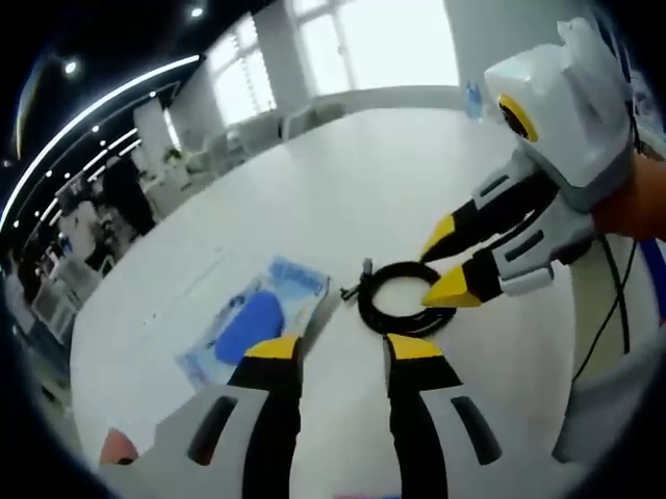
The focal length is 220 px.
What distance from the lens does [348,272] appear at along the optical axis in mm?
293

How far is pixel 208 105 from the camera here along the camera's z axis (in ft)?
10.460

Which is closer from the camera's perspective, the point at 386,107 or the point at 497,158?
the point at 497,158

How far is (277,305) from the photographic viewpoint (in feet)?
0.819

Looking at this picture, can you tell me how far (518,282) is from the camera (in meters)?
0.087

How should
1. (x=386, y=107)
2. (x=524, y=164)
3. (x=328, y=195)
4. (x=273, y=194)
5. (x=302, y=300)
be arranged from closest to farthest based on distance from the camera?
(x=524, y=164), (x=302, y=300), (x=328, y=195), (x=273, y=194), (x=386, y=107)

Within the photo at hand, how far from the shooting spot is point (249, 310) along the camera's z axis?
0.827ft

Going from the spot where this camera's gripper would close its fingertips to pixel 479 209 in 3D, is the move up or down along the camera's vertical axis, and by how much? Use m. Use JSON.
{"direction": "up", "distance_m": 0.075}

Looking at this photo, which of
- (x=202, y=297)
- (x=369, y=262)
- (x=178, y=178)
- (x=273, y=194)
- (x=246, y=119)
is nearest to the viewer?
(x=369, y=262)

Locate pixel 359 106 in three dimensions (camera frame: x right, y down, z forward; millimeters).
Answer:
(187, -1481, 2056)

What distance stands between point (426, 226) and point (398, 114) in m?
1.167

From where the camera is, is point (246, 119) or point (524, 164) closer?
point (524, 164)

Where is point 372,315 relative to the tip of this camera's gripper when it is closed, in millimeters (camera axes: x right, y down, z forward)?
(34, 26, 103)

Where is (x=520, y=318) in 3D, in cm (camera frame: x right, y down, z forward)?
(20.1, 8.5, 17.8)

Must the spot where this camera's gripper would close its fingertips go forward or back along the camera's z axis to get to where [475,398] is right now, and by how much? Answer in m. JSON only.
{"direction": "back", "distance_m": 0.073}

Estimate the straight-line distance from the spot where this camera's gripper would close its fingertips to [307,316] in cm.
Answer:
11.2

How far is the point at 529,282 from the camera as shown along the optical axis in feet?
0.274

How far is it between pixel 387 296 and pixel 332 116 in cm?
237.4

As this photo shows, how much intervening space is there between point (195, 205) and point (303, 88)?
7.610 ft

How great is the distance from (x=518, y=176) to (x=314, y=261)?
27.8 cm

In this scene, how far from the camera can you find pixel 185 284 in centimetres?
34.5

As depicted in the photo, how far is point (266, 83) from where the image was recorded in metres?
2.383

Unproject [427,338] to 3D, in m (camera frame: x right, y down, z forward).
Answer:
(0.087, 0.097, 0.200)

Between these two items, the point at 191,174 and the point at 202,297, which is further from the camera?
the point at 191,174

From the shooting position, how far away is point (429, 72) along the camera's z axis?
4.758ft

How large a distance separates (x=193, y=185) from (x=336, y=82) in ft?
7.125
